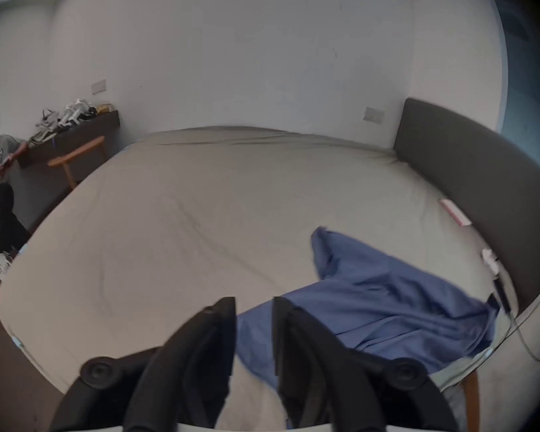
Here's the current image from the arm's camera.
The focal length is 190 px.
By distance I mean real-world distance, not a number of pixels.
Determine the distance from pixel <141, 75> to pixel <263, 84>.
89.0 centimetres

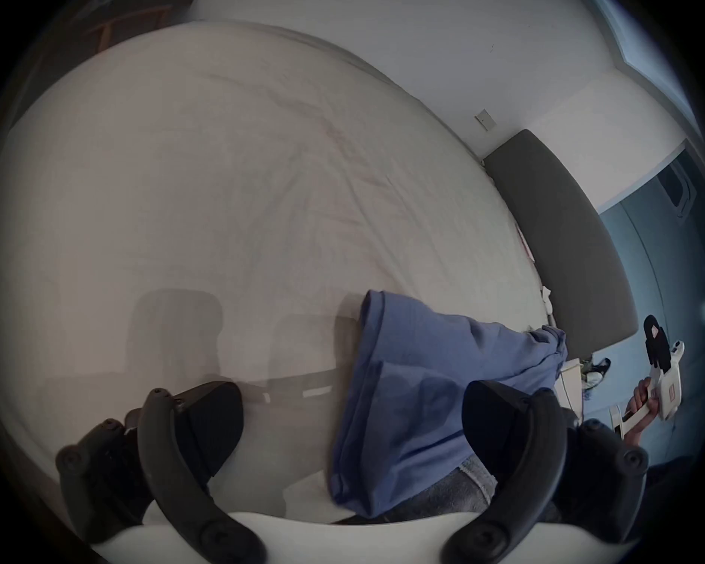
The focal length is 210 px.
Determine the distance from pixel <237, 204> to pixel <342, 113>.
25.4 centimetres

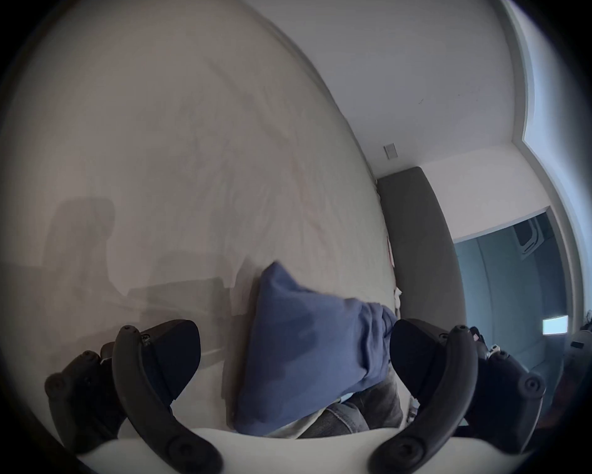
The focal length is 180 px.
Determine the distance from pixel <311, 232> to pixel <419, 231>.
129.0 centimetres

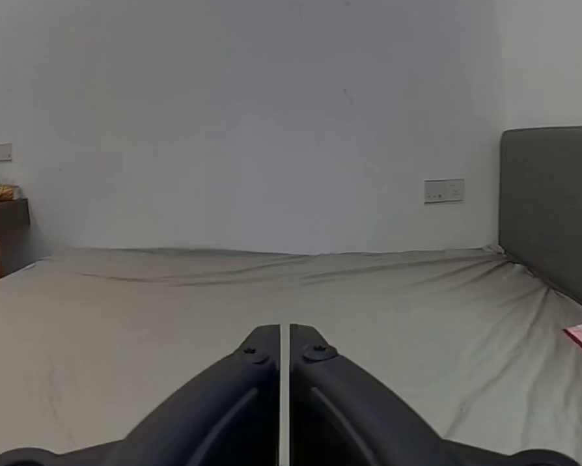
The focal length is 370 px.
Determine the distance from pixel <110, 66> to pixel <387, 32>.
121.4 centimetres

